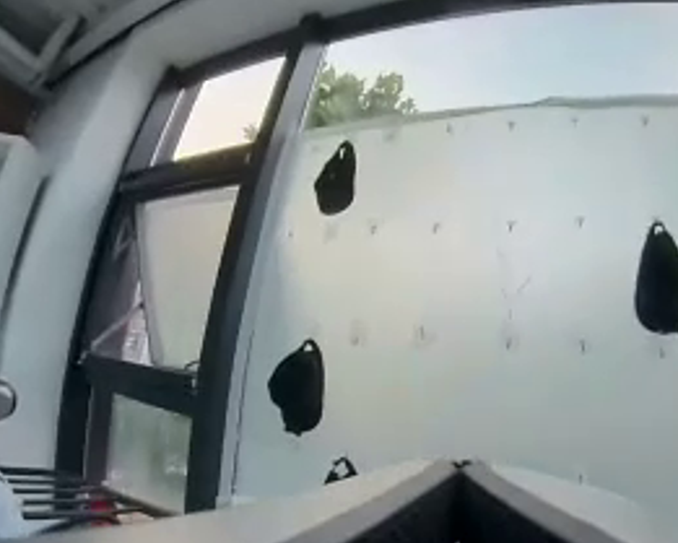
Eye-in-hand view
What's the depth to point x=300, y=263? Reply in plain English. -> The camera sees point x=300, y=263 at a depth of 127.0 centimetres.
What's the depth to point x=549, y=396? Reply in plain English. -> The camera sees point x=549, y=396 at a depth of 78.2 centimetres.
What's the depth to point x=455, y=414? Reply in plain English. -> The camera sees point x=455, y=414 at a depth of 88.7 centimetres.
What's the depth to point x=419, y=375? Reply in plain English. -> The camera sees point x=419, y=375 at a depth of 96.4 centimetres.
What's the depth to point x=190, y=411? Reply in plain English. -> The camera sees point x=190, y=411 at a depth of 124.0 centimetres.
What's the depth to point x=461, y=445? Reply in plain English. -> The camera sees point x=461, y=445 at a depth of 85.8 centimetres.
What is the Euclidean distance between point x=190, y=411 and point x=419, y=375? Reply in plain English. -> The estimated distance from point x=419, y=375 to point x=190, y=411 is 74.7 centimetres.
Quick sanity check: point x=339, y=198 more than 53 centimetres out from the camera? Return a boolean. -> True
